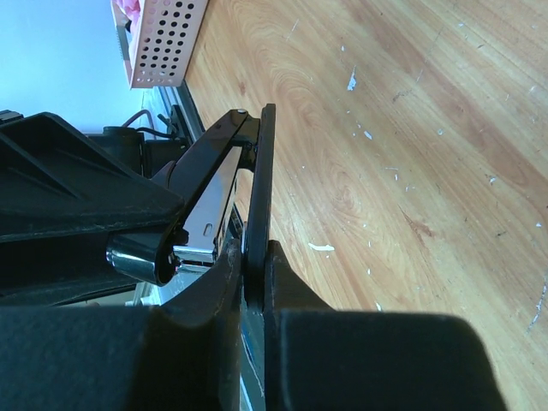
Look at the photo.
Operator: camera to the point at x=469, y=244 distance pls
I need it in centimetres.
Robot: 18.4 centimetres
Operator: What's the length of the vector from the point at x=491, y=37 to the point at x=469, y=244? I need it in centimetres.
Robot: 10.8 centimetres
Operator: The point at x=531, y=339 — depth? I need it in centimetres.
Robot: 16.3 centimetres
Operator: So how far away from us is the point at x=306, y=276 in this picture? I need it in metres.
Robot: 0.316 metres
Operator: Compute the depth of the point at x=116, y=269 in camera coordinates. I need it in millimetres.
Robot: 135 millimetres
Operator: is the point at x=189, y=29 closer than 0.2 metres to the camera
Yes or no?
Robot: no
